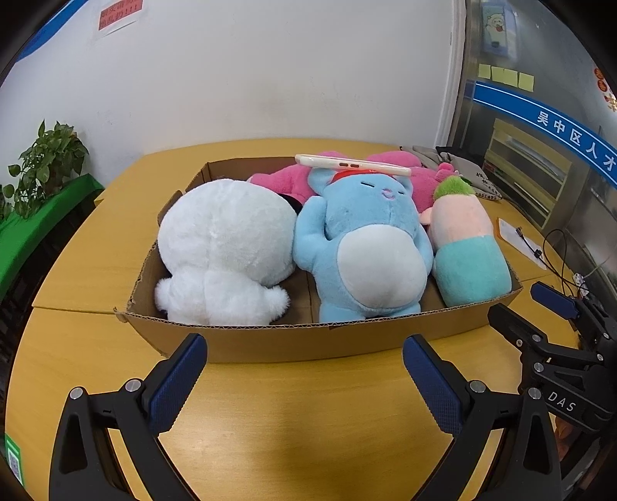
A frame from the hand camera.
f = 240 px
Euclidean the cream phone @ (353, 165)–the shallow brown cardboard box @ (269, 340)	21cm.
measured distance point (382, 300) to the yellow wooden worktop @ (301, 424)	14cm.
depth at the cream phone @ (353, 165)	26cm.
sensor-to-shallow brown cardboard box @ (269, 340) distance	18cm.
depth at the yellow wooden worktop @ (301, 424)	18cm.
